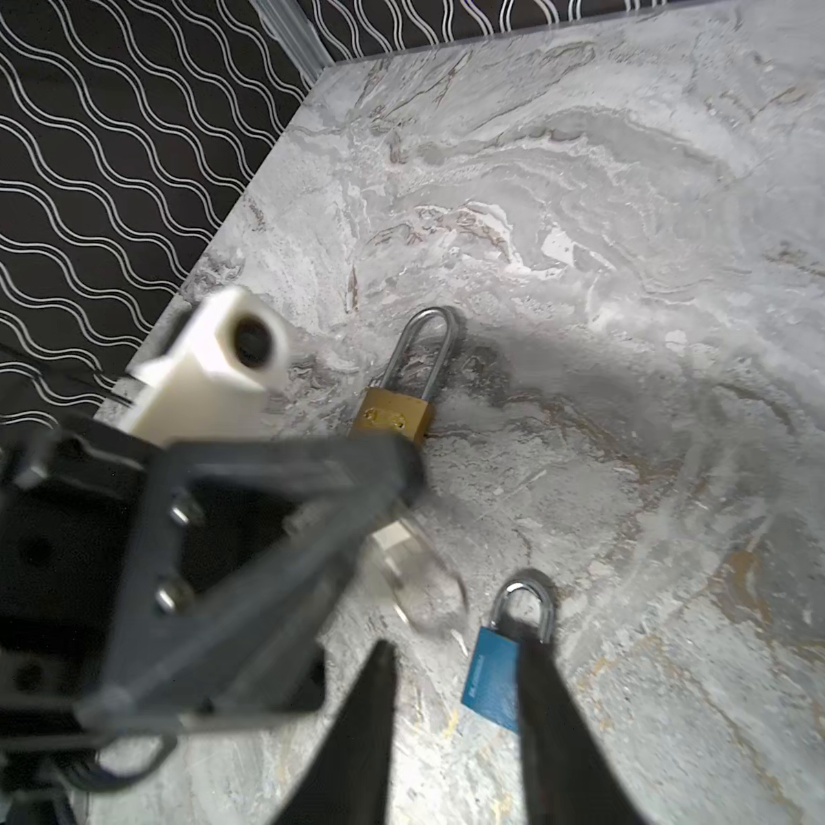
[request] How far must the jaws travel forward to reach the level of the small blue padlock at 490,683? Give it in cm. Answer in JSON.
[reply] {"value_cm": 8}
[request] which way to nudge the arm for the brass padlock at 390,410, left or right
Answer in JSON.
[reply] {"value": "left"}
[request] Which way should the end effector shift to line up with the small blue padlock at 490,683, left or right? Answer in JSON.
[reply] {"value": "right"}
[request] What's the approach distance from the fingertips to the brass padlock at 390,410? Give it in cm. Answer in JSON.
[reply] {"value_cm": 22}
